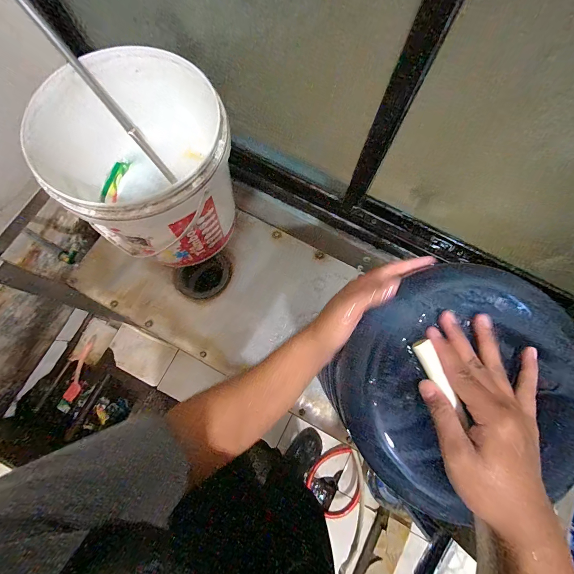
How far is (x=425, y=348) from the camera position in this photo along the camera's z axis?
298mm

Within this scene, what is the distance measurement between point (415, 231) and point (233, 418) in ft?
1.890

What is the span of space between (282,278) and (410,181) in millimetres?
661

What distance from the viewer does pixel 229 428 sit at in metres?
0.358

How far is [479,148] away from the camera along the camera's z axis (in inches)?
35.69

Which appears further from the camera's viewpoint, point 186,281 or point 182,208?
point 186,281

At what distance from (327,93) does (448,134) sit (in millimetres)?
517

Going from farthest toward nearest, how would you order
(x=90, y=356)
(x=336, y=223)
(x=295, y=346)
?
1. (x=90, y=356)
2. (x=336, y=223)
3. (x=295, y=346)

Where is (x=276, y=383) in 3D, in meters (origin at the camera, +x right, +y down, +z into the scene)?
(-0.012, 0.113, 0.358)

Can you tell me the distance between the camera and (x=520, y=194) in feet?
2.798

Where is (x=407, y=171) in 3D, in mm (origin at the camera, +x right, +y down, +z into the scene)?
(417, -402, 1056)

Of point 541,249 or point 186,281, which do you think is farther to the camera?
point 541,249

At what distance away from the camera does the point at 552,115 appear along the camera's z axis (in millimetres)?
761

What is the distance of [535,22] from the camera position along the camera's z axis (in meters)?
0.710

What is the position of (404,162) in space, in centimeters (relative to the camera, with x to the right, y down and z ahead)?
(40.2, -42.8, 104.5)

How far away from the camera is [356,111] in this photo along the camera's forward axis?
2.087 feet

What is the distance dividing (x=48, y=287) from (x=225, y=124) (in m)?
1.008

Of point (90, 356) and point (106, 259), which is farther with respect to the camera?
point (90, 356)

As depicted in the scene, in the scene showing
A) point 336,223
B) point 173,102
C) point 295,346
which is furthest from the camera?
point 336,223

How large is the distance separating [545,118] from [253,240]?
802 mm

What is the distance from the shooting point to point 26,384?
122.6 cm

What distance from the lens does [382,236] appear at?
74.7 cm

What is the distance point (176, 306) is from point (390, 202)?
843 mm
